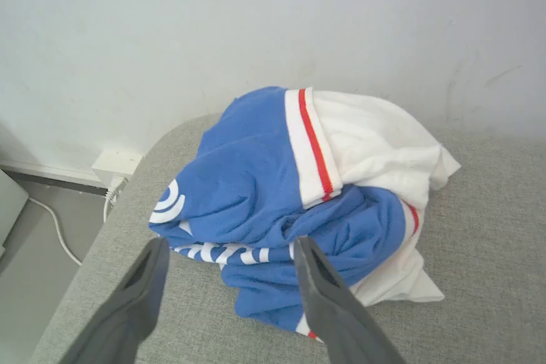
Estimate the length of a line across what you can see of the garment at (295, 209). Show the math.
True size ≈ 15.9 cm
Edge pixels: (163, 194), (421, 224)
Size in pixels = √((421 - 163)² + (224 - 194)²) = 260 px
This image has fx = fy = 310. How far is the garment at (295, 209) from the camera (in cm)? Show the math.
Distance from the camera = focal length × true size / size in pixels = 310 × 15.9 / 260 = 19.0 cm
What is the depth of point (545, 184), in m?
0.21
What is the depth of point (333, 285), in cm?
8.5
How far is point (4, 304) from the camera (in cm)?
65.3
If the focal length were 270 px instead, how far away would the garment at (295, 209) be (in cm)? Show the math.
Distance from the camera = focal length × true size / size in pixels = 270 × 15.9 / 260 = 16.5 cm
